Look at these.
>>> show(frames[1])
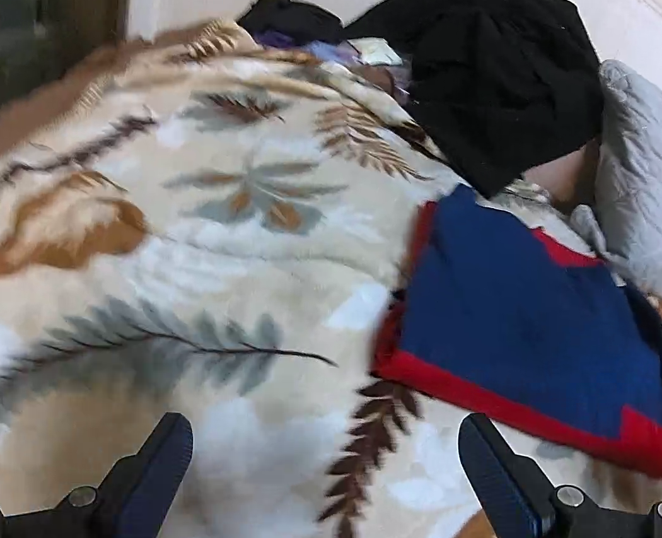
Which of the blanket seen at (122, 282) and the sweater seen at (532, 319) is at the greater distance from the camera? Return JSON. {"value": "sweater"}
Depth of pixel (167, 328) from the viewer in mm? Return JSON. {"value_mm": 217}
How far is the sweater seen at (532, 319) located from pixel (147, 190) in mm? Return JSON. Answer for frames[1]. {"value_mm": 349}
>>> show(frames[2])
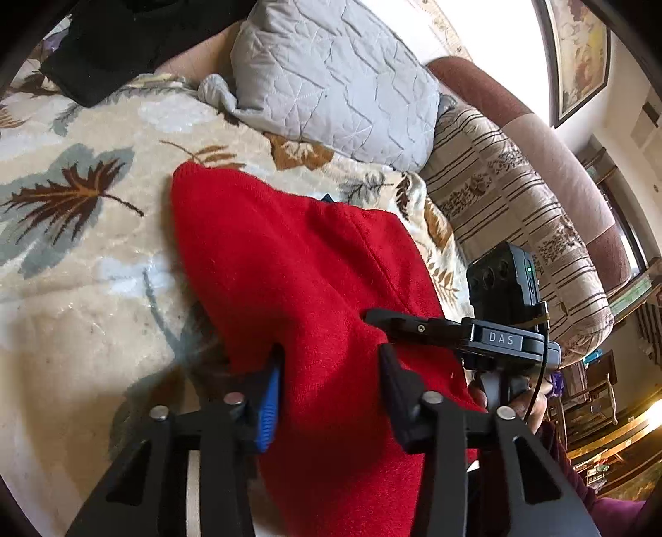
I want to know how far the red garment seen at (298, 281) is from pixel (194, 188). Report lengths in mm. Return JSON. {"value_mm": 115}
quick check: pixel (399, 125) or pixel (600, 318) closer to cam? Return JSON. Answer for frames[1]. {"value": "pixel (600, 318)"}
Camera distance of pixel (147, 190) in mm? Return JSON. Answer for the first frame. {"value_mm": 309}
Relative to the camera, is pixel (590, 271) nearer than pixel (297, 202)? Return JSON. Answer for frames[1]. {"value": false}
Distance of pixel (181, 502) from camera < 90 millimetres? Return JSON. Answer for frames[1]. {"value": false}
